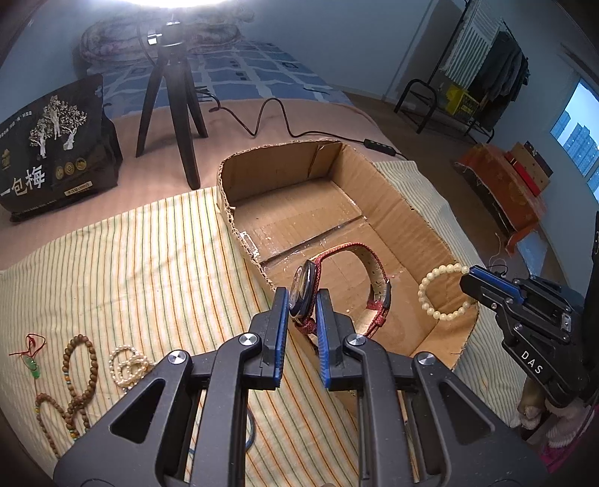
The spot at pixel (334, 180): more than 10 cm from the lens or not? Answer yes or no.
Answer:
yes
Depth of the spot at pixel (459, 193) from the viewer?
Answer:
113.8 cm from the camera.
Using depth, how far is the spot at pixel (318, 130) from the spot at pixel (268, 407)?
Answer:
I get 42.7 cm.
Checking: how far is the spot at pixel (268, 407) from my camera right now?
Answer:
Approximately 14.8 cm.
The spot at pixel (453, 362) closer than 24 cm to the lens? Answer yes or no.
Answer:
yes
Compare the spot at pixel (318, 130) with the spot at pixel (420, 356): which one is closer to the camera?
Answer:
The spot at pixel (420, 356), by the look of it.
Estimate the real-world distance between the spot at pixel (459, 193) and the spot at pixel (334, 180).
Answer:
The distance is about 125.2 cm.
